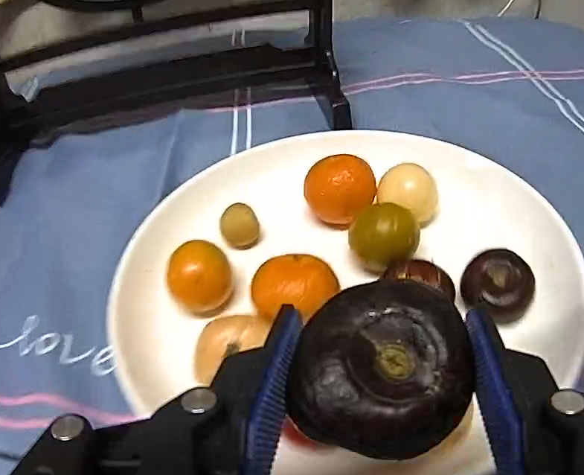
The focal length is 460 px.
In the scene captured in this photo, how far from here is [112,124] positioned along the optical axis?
1.454 ft

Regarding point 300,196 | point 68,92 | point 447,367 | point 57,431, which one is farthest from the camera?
point 68,92

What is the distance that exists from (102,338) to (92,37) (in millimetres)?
276

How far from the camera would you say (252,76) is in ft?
1.38

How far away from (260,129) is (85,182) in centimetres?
16.6

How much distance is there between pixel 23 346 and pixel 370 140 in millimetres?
271

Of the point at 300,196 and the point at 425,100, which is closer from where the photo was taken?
the point at 300,196

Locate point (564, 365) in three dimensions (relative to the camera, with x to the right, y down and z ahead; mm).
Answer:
(117, 60, 171)

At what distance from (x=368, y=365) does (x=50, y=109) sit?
432 millimetres

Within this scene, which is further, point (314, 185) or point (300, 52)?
point (300, 52)

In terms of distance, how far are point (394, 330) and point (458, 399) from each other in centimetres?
2.2

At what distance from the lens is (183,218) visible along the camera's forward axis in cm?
29.2

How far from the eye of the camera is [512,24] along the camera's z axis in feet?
1.76

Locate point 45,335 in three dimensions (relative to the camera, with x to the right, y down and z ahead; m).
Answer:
(-0.146, 0.058, 0.235)

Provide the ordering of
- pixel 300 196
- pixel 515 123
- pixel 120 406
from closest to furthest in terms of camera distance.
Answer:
pixel 120 406 → pixel 300 196 → pixel 515 123

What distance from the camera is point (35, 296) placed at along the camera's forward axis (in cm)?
26.7

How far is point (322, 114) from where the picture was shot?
421 millimetres

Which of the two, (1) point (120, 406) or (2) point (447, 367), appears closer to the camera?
(2) point (447, 367)

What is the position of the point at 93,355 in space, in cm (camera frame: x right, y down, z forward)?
(-11.6, 6.8, 24.0)

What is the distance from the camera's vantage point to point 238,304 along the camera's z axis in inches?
10.15

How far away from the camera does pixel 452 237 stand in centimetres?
27.3

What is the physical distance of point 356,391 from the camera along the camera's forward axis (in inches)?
3.68

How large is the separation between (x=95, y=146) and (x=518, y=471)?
1.429 ft
